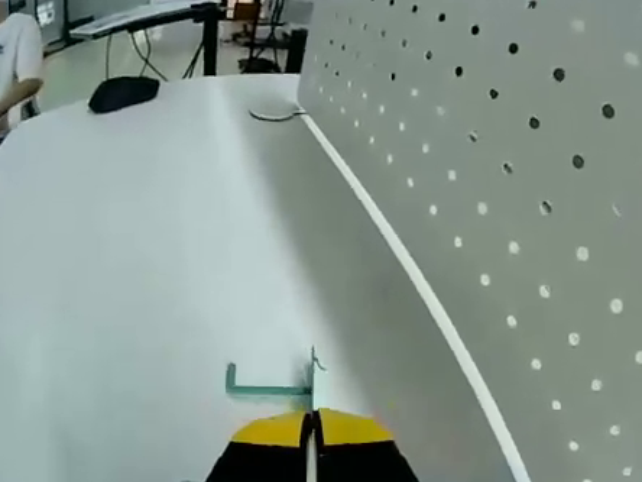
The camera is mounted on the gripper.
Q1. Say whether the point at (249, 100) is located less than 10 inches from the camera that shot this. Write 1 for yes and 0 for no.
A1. 0

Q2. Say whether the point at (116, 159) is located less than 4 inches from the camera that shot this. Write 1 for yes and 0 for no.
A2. 0

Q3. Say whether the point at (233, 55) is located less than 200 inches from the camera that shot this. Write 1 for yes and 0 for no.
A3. 1

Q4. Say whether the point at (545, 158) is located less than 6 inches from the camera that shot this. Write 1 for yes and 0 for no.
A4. 1

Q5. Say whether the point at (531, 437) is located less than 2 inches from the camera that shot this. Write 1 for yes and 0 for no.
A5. 0

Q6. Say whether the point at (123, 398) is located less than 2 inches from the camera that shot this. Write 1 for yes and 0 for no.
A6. 0

